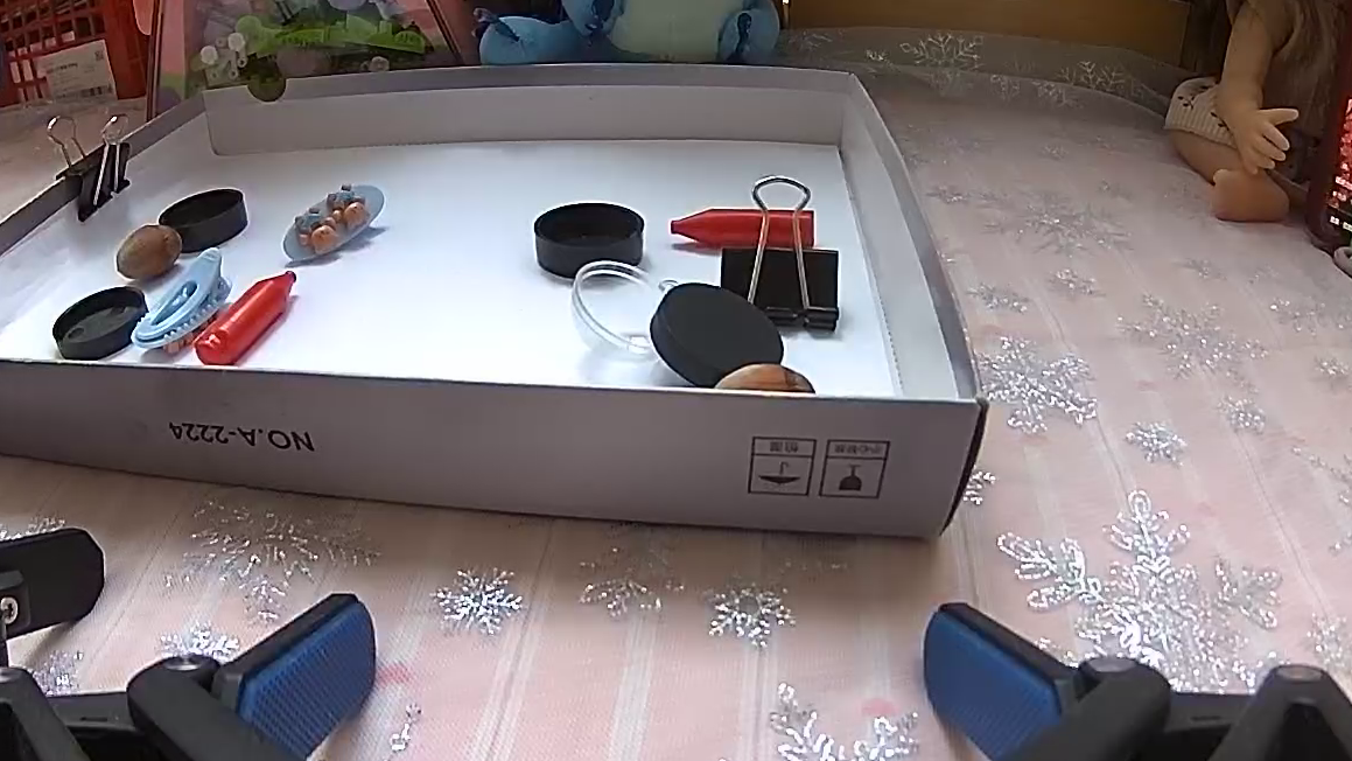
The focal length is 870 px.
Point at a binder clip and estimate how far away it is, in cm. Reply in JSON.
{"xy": [793, 284], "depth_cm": 23.5}
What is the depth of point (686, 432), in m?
0.16
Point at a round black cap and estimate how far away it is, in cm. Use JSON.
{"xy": [702, 327], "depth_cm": 21.2}
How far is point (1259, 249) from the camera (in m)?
0.29
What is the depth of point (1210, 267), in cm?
27.4
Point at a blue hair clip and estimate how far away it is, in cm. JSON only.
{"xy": [203, 290], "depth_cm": 23.3}
